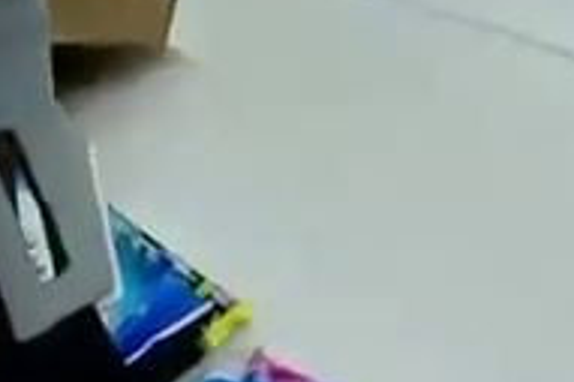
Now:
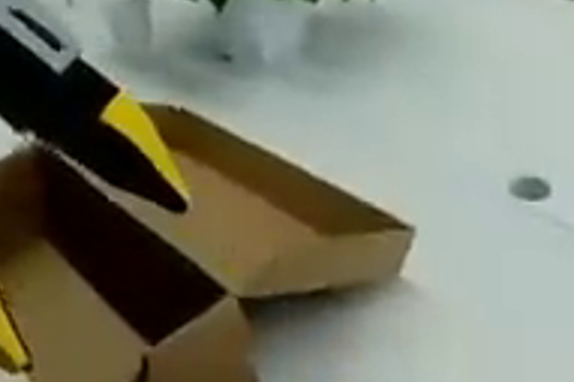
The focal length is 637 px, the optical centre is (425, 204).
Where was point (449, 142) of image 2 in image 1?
out of view
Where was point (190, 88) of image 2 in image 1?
out of view
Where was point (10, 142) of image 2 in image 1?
out of view
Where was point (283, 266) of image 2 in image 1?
out of view
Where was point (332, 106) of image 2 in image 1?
out of view
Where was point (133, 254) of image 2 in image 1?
out of view
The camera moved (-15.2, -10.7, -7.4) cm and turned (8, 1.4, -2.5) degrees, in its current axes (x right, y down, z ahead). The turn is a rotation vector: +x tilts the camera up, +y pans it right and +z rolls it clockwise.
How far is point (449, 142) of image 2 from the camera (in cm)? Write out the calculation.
Same point in image 1: out of view, so can't triangulate
Estimated depth ≈ 64.6 cm
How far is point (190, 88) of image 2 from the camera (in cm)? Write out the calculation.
Same point in image 1: out of view, so can't triangulate
Estimated depth ≈ 75.1 cm
